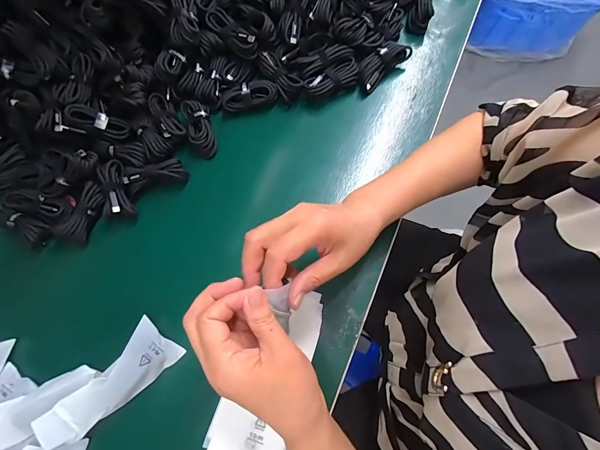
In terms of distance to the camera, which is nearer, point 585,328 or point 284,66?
point 585,328

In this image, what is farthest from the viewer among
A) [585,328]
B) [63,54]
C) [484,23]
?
[484,23]

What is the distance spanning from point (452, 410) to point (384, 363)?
7.30 inches

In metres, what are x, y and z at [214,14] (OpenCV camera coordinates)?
(-0.116, -0.284, 0.437)

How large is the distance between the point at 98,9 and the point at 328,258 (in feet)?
1.372

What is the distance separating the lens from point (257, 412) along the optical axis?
0.740ft

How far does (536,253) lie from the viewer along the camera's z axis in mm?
233

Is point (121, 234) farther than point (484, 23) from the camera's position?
No

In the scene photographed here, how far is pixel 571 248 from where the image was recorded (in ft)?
0.704

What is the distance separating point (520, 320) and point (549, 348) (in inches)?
0.94

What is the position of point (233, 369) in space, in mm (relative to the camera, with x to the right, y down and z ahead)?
(-45, 99, 221)

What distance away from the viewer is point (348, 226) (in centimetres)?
27.0

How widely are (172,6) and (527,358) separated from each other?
516 mm

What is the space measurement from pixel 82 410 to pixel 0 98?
391 mm

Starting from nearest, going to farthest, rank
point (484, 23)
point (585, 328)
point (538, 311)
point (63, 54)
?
point (585, 328), point (538, 311), point (63, 54), point (484, 23)

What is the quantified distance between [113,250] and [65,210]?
82mm

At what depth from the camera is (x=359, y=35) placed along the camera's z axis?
1.441ft

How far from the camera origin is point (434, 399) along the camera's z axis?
9.87 inches

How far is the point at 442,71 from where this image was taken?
1.502 feet

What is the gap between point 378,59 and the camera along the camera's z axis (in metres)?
0.444

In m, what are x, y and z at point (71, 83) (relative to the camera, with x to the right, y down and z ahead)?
(-0.294, -0.182, 0.418)

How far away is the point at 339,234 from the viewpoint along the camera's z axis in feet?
0.873

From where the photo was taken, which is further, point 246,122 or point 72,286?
point 246,122
